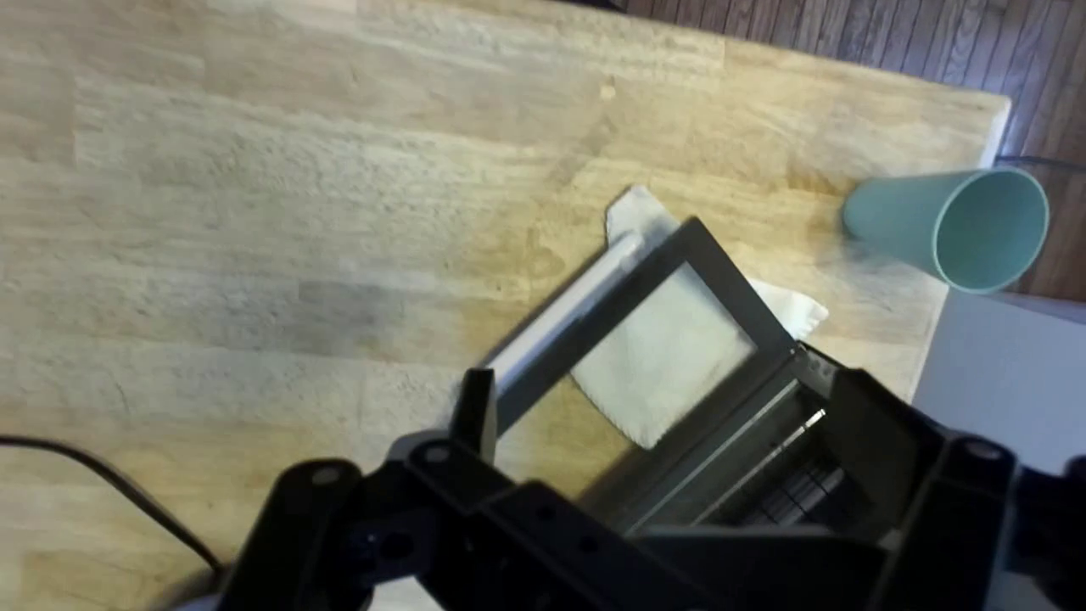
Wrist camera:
Query: Tell me if the green cup would slide into a 0.2 metres opening without touching the sides.
Result: Yep.
Query: How far from the white cloth located at (662, 373) is the green cup located at (899, 217)?
Result: 0.221 metres.
Query: The white cloth — depth?
Result: 0.541 metres.
